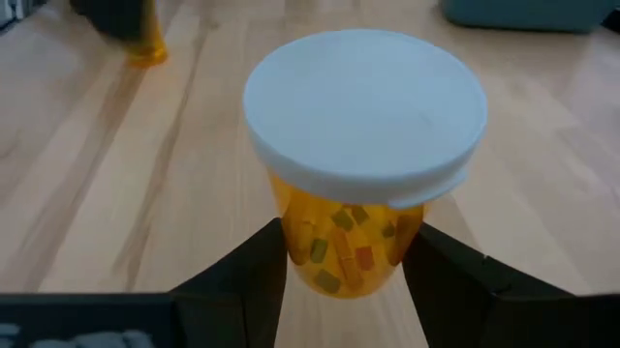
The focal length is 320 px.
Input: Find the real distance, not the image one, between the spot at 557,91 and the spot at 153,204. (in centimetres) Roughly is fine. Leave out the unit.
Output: 35
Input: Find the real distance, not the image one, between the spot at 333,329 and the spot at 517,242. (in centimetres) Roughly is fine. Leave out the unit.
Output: 12
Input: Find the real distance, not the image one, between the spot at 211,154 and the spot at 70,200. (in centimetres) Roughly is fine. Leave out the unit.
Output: 9
